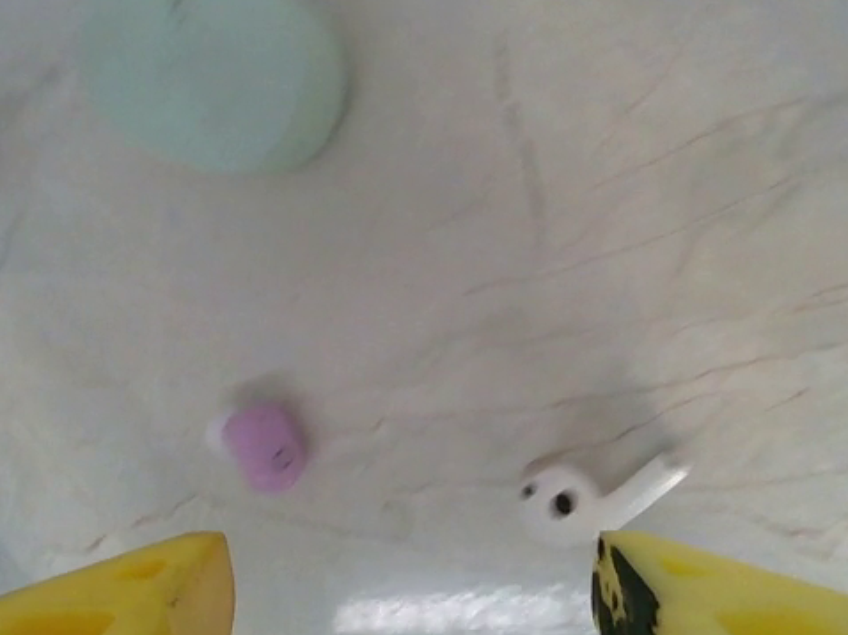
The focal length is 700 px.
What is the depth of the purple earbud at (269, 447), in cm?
16.2
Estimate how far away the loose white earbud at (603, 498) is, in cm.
13.8
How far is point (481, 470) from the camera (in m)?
0.15
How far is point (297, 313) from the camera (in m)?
0.17
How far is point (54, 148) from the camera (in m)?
0.19
